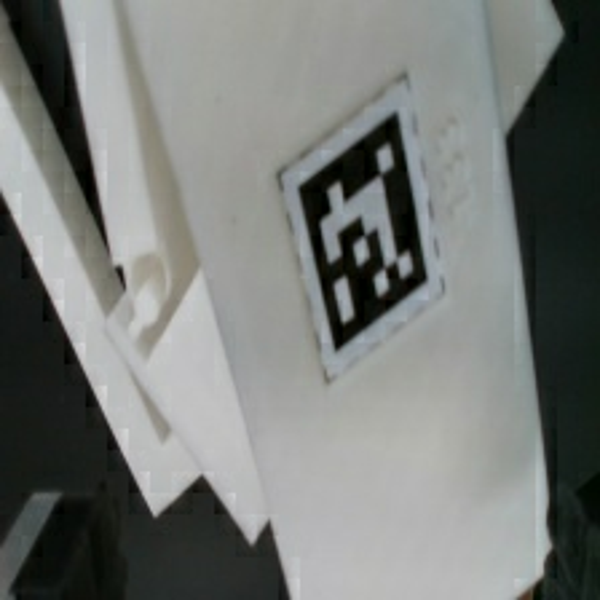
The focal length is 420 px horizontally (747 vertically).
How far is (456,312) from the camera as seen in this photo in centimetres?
8.5

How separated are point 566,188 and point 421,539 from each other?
0.23 meters

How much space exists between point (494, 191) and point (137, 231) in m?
0.09

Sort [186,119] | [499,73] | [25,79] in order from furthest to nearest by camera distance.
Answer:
[25,79] → [499,73] → [186,119]

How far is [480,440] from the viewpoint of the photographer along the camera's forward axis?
0.09m

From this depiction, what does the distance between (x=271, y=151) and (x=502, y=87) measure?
0.237 ft

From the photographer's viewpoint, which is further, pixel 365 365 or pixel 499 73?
pixel 499 73

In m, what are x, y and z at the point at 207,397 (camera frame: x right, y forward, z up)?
(-0.029, 0.126, -0.017)

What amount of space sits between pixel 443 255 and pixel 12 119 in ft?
0.71

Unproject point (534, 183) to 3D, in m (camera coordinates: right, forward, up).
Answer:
(0.140, 0.259, 0.038)

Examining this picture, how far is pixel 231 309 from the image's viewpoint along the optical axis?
0.263 ft

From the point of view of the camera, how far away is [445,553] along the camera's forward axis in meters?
0.10

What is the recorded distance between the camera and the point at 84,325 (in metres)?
0.23

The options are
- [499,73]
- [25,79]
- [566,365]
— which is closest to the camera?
[499,73]

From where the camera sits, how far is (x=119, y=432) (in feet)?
0.81

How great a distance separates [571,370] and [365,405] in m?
0.26

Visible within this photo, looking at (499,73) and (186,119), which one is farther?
(499,73)

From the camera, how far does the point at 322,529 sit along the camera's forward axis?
91mm

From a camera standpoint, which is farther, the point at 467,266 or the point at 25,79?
the point at 25,79

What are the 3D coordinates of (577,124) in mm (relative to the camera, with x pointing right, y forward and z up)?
(164, 254, 58)

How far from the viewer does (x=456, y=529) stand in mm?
94

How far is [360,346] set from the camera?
84mm
